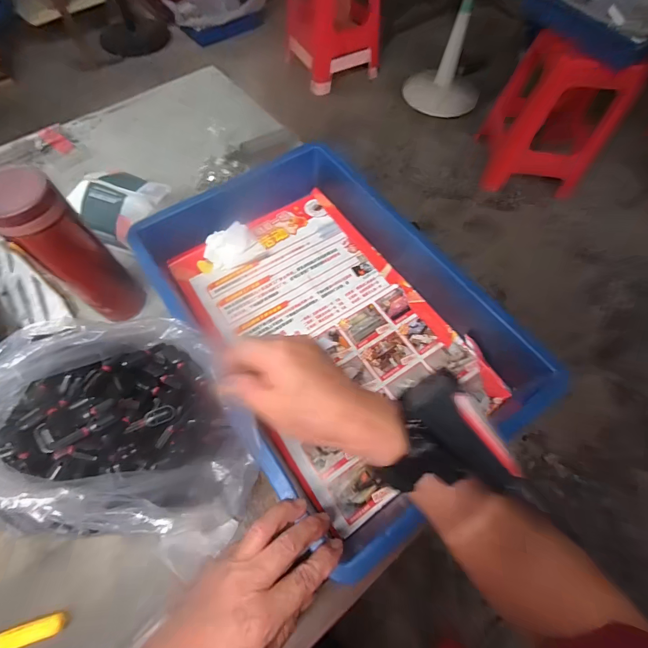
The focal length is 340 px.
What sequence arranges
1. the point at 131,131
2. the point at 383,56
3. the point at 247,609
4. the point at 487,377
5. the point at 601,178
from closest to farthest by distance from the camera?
the point at 247,609 < the point at 487,377 < the point at 131,131 < the point at 601,178 < the point at 383,56

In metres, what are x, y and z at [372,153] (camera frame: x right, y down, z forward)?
(0.223, -0.781, 1.571)

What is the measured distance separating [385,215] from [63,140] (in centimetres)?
54.9

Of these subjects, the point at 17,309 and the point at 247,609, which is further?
the point at 17,309

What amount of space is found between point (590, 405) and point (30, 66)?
2.759 m

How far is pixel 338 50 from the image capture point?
5.364 feet

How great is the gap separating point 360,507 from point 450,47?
1985 millimetres

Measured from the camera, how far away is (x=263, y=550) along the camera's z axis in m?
0.242

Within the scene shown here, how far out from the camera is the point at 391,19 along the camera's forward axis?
6.472 ft

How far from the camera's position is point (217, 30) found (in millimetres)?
1800

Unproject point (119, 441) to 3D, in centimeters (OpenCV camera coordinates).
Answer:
(-16.4, 9.4, 27.6)

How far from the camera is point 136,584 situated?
0.316 metres

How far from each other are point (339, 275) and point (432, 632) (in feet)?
2.842

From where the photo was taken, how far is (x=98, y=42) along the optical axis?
5.485 ft

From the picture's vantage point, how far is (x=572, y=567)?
0.208 m

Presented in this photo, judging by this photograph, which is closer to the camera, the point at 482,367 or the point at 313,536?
the point at 313,536

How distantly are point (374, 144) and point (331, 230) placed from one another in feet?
4.365

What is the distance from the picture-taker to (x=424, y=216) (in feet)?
4.548

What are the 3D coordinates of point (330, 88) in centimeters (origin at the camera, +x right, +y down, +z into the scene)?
(3.4, -118.1, 171.5)

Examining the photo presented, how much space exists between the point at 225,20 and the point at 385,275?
2152 mm

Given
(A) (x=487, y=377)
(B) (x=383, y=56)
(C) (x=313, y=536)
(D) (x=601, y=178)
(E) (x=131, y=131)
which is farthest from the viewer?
(B) (x=383, y=56)

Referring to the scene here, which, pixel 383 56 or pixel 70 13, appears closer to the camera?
pixel 70 13

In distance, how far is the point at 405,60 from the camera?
2.155 m
